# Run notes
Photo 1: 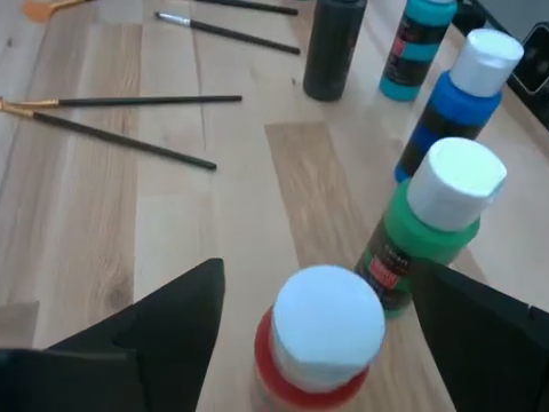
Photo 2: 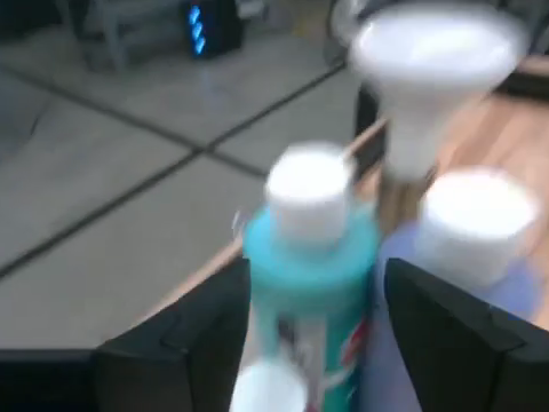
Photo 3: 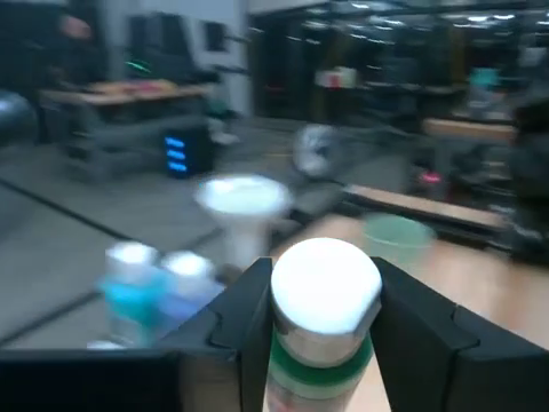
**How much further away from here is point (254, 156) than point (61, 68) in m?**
0.963 meters

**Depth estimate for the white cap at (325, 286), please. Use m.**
0.089 meters

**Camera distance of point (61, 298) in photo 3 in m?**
1.945 meters

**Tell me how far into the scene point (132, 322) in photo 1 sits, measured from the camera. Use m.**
0.066 meters

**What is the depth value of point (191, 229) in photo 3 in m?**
2.692 meters

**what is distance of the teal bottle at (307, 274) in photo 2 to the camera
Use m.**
0.120 meters

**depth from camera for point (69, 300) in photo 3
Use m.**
1.933 meters

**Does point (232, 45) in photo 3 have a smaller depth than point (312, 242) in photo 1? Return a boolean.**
False

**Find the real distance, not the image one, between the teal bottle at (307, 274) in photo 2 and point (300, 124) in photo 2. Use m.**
2.250 meters

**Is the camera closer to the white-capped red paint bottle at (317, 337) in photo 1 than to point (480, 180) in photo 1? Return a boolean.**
True

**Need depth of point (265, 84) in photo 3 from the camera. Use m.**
5.190 meters

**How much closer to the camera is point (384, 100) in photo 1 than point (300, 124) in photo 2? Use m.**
2.000 meters

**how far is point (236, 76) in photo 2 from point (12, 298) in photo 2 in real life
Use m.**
2.217 meters

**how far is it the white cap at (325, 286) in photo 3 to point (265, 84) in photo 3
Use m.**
5.383 meters

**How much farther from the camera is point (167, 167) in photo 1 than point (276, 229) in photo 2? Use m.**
0.119 meters

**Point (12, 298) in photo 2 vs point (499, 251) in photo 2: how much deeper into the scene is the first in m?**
1.334 meters

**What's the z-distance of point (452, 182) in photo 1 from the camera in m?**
0.116 meters

